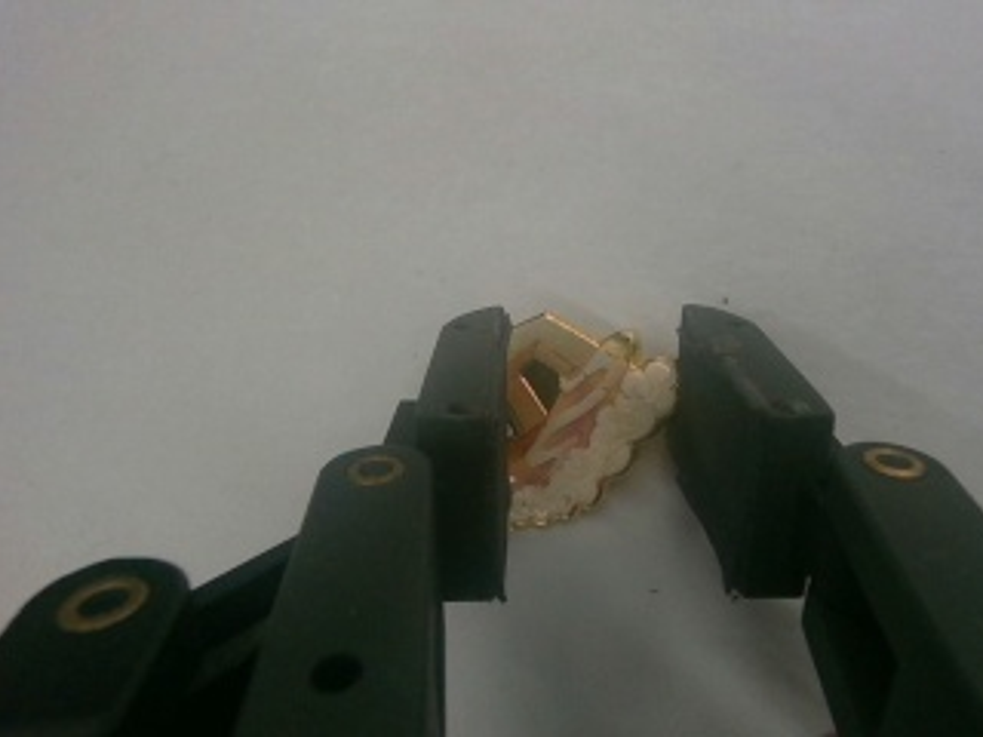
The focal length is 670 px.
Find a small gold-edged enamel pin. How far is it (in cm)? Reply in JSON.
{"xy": [588, 394], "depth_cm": 9.6}
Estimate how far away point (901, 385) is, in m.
0.108
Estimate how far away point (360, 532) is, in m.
0.063
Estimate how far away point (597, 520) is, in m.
0.107
